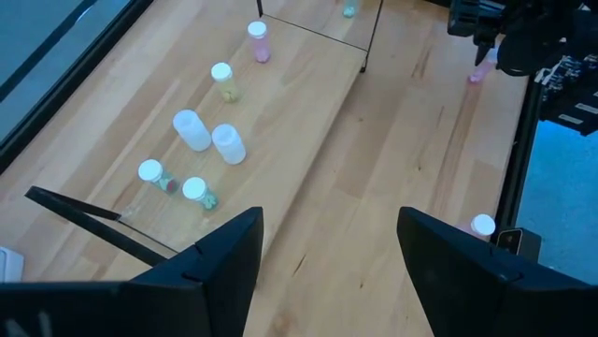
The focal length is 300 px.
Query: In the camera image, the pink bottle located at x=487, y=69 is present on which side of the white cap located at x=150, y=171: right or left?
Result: Right
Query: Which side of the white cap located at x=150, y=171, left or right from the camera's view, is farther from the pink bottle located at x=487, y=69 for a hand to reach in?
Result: Left
